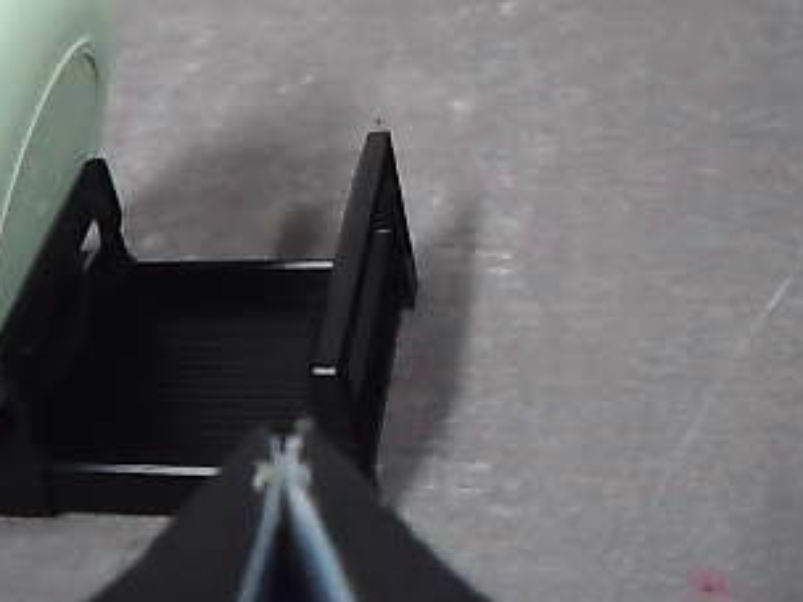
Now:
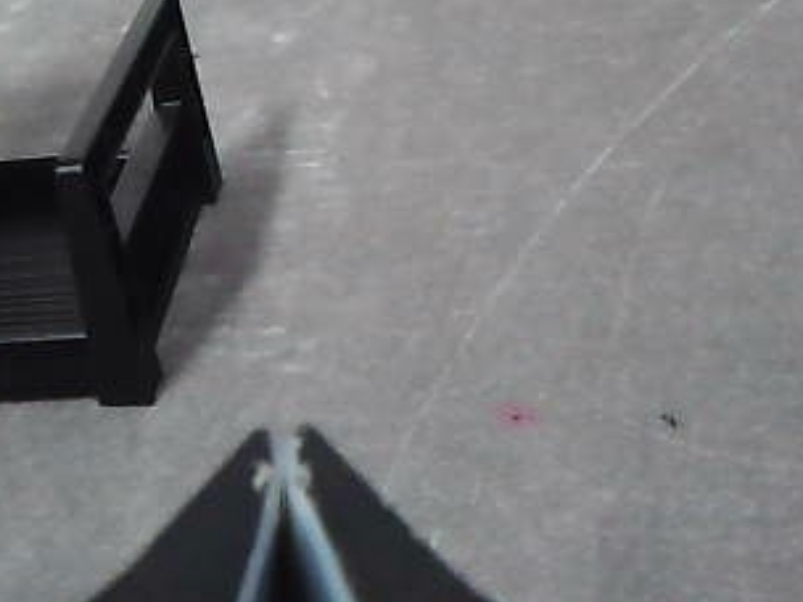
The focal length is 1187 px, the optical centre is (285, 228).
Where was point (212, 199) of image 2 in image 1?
[411, 304]
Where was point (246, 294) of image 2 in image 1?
[452, 421]
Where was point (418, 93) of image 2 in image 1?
[599, 191]
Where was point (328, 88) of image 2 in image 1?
[512, 175]
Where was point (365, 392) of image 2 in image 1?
[568, 544]
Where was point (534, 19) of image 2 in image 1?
[711, 105]
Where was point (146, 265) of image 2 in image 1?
[370, 408]
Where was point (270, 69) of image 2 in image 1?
[453, 146]
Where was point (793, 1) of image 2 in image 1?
out of view
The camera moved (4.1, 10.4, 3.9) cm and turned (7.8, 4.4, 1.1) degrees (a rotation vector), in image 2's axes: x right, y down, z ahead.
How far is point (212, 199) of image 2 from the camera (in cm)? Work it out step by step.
Same point in image 1: (411, 304)
Lens distortion: small
Without the rotation = (411, 304) rotated by (-7.8, -4.4, -1.1) degrees = (324, 466)
Shift in y = 466 - 199 = 267 px
Pixels from centre = 466 - 228 = 238 px
Depth = (focal length * move down - pixels from centre * move ahead) / shift = (1187 * 10.4 - 238 * 3.9) / 267 = (12344.8 - 928.2) / 267 = 11416.6 / 267 = 42.8 cm
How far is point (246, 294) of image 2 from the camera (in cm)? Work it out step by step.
Same point in image 1: (452, 421)
Lens distortion: small
Without the rotation = (452, 421) rotated by (-7.8, -4.4, -1.1) degrees = (369, 587)
Shift in y = 587 - 294 = 293 px
Pixels from centre = 587 - 228 = 359 px
Depth = (focal length * move down - pixels from centre * move ahead) / shift = (1187 * 10.4 - 359 * 3.9) / 293 = (12344.8 - 1400.1) / 293 = 10944.7 / 293 = 37.4 cm
